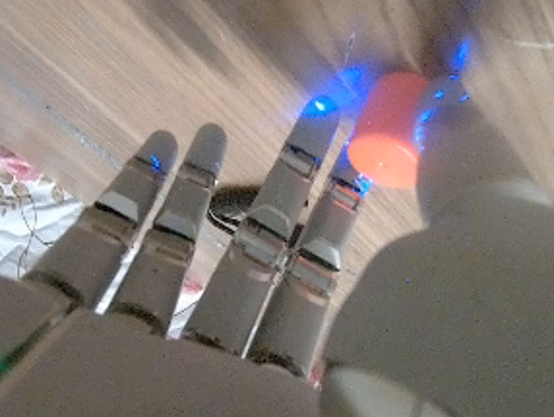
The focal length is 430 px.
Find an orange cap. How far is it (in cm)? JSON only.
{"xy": [384, 154], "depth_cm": 12.5}
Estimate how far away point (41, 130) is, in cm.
39.7
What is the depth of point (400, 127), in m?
0.121
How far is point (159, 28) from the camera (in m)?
0.181
